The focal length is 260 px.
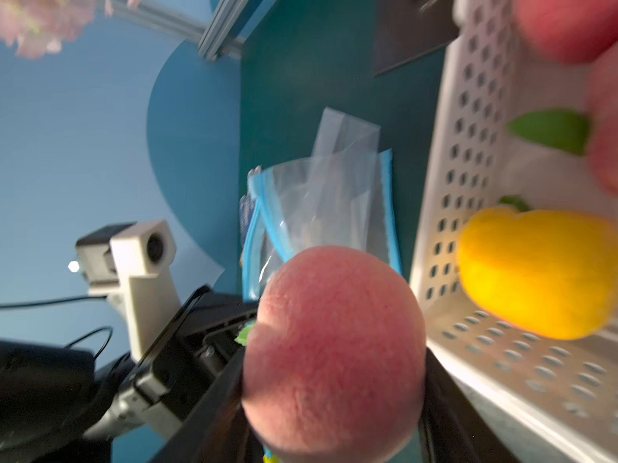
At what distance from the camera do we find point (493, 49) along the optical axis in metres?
0.15

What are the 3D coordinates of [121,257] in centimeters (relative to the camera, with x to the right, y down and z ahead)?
(-11.4, 1.5, 16.6)

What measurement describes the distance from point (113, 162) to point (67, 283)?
10.09 inches

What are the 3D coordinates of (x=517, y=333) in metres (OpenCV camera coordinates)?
(0.133, 0.061, 0.162)

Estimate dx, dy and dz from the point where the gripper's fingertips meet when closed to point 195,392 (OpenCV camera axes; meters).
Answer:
(-0.083, 0.056, 0.090)

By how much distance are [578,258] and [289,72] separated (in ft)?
1.53

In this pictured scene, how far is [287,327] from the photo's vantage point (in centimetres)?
7.5

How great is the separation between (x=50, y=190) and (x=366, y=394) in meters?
0.73

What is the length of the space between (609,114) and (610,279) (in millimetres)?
71

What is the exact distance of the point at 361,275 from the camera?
80mm

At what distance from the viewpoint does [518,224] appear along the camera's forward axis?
0.13 m

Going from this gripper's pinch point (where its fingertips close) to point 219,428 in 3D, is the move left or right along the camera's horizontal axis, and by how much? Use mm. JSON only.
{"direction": "left", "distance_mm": 29}

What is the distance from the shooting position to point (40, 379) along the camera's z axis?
0.18 m

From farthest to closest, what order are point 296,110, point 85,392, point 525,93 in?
point 296,110 > point 85,392 > point 525,93

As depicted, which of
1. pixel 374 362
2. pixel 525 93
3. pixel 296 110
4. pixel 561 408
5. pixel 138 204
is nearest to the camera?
pixel 374 362

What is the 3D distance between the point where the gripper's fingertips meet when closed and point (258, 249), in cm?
10.7

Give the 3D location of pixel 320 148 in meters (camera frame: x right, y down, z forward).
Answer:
(0.018, -0.116, 0.380)

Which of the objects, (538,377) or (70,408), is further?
(70,408)

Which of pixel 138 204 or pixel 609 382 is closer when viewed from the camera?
pixel 609 382

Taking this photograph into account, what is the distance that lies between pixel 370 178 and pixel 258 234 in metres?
0.16

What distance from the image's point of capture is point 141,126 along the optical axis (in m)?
0.61

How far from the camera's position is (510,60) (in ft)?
0.53

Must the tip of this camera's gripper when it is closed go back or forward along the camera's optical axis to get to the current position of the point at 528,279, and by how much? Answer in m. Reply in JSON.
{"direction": "forward", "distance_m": 0.029}

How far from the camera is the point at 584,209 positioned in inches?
5.95

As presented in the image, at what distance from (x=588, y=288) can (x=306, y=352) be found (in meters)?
0.14

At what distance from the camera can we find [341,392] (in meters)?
0.07

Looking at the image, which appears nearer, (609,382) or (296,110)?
(609,382)
